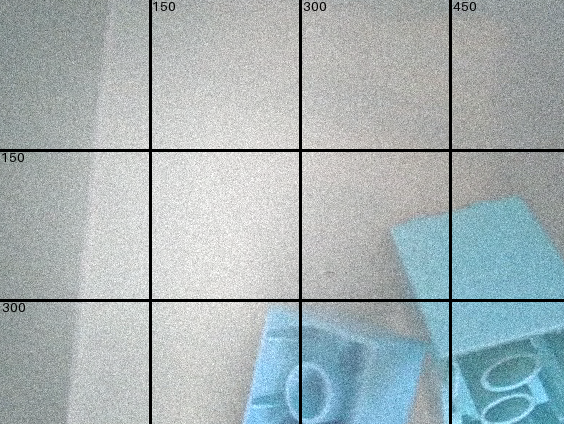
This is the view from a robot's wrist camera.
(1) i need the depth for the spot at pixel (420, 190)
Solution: 14.7 centimeters
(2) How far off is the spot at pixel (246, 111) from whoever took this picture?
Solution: 15.0 centimeters
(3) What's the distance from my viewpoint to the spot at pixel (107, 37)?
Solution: 15.2 centimeters
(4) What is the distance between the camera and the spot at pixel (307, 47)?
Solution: 15.0 centimeters
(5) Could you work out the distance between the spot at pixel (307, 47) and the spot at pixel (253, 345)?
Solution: 7.8 centimeters
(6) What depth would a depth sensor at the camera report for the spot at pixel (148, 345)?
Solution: 14.8 centimeters
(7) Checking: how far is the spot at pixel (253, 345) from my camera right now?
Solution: 14.7 centimeters
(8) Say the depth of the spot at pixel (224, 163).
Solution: 15.0 centimeters
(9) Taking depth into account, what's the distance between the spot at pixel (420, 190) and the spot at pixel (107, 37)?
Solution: 8.9 centimeters
